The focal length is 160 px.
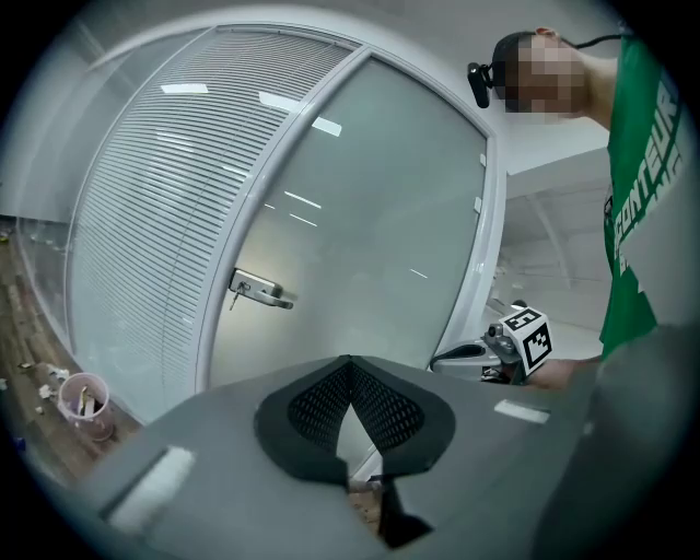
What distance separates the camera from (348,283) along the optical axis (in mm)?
559

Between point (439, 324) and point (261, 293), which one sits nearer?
point (261, 293)

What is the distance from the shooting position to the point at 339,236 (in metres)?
0.540

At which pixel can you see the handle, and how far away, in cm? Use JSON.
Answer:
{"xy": [259, 290], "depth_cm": 48.4}

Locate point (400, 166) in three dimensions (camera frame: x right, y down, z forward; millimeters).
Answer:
(198, -438, 573)

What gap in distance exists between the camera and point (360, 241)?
1.830 feet

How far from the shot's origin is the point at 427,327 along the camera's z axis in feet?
2.146

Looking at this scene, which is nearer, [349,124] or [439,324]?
[349,124]

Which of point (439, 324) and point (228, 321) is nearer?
point (228, 321)

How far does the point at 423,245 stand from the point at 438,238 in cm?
8.2

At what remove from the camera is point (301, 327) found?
1.738ft

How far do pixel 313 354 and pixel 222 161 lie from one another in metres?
0.729

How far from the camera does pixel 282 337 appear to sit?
1.696ft

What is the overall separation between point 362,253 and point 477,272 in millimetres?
558

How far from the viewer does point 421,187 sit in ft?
1.968

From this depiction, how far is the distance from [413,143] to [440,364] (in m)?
0.811

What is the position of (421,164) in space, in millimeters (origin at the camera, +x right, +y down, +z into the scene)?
(300, -478, 594)

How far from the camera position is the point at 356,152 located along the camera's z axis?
527 millimetres
